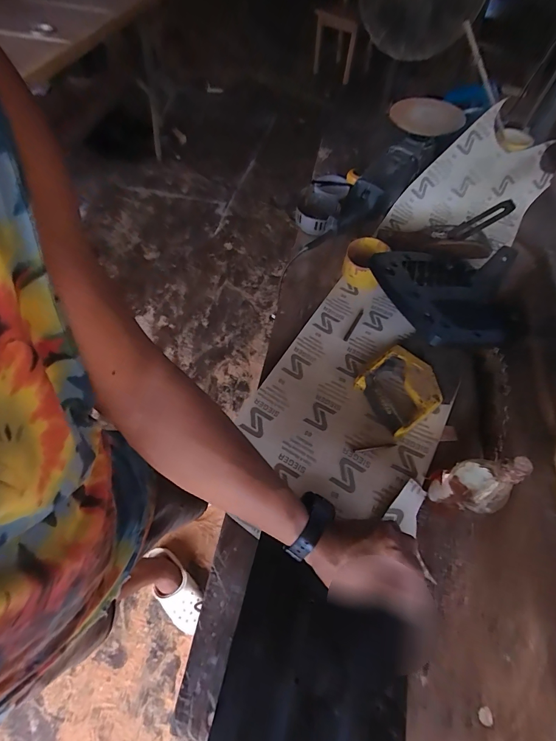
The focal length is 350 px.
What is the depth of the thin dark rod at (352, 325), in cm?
70.5
